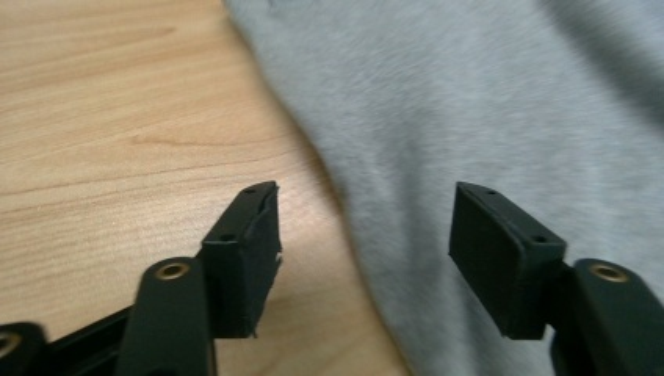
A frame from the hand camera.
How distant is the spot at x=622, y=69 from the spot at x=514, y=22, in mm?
58
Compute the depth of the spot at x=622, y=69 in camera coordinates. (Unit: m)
0.171
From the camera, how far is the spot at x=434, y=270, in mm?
122
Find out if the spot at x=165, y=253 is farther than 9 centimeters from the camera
Yes
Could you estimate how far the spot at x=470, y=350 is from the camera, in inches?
4.0
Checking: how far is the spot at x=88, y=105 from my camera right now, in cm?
14.1
